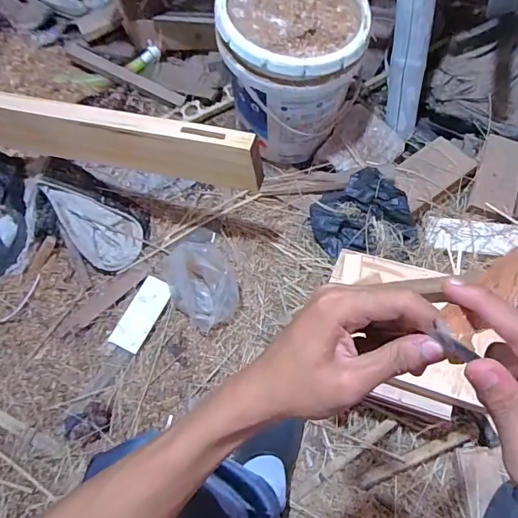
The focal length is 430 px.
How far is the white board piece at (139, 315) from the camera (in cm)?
91.6
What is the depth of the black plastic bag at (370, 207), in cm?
97.6
